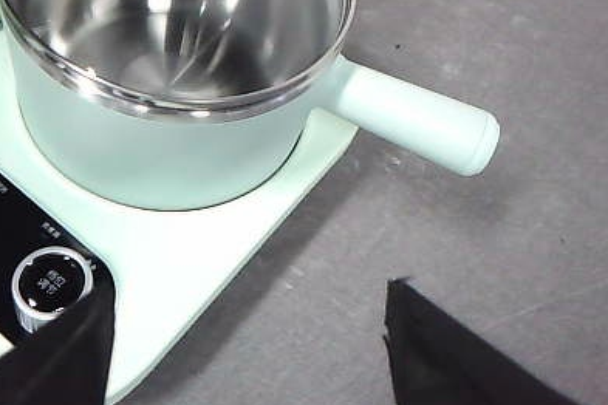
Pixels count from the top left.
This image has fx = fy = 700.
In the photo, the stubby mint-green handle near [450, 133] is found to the right of the gripper.
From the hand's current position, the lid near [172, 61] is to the left.
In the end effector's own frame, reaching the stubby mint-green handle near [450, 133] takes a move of 3.6 inches right, 1.6 inches down and 7.6 inches forward.
